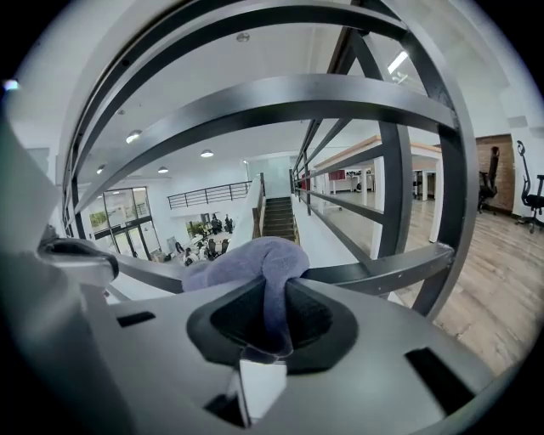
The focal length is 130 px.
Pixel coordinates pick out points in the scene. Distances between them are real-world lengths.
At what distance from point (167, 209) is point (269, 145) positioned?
7.626 metres

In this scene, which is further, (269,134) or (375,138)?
(269,134)

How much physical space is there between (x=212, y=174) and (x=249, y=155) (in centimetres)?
237.5

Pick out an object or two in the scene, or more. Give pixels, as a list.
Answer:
- cloth (254, 260)
- low bars (383, 267)

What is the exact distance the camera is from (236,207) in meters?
6.796

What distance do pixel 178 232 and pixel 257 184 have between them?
6994 millimetres

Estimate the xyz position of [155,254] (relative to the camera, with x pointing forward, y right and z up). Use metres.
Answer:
(5.939, -7.019, -2.493)

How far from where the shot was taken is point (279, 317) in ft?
0.355

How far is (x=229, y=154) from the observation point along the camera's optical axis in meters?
6.162

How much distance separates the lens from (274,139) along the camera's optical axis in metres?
5.746

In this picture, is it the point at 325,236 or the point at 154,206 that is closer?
the point at 325,236

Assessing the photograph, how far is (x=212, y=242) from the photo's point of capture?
234.93 inches

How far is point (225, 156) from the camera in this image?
6215mm

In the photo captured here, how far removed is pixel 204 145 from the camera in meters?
5.910

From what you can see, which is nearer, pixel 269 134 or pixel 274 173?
pixel 269 134

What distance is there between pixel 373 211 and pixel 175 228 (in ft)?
33.667

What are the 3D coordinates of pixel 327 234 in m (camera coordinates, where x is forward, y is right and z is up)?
(1.047, 0.474, -0.181)

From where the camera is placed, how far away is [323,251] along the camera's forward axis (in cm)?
80.2
